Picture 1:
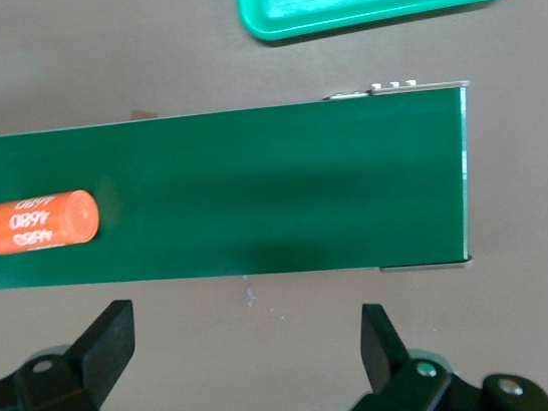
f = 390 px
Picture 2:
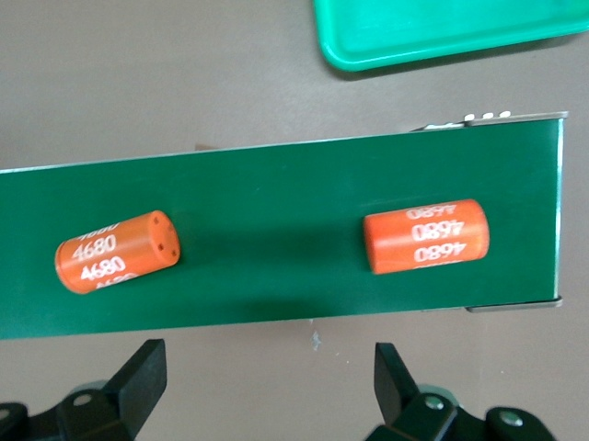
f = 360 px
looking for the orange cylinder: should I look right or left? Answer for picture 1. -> left
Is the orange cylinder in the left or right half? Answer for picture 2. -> left
